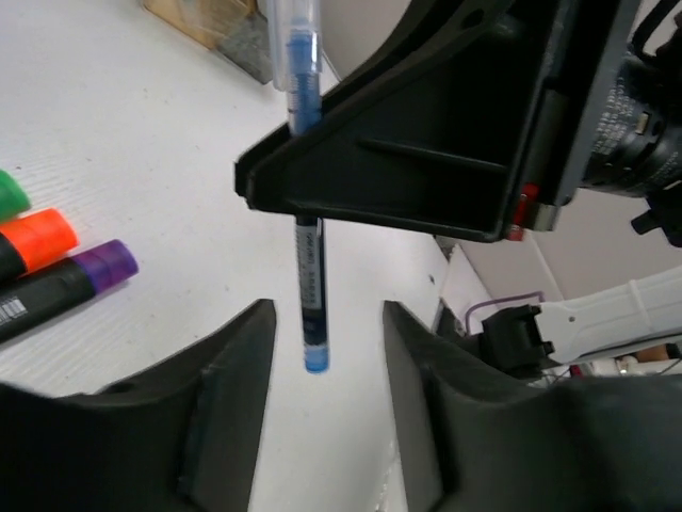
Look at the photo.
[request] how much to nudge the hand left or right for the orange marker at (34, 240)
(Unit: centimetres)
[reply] 15.9 centimetres to the left
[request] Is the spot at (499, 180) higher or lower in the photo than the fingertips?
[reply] higher
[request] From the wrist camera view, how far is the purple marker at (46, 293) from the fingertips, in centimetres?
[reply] 16.6 centimetres
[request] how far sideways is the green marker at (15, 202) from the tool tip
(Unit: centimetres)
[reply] 17.0 centimetres to the left
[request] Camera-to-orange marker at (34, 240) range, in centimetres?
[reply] 22.0 centimetres
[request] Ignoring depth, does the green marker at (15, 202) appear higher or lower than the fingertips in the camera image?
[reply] higher
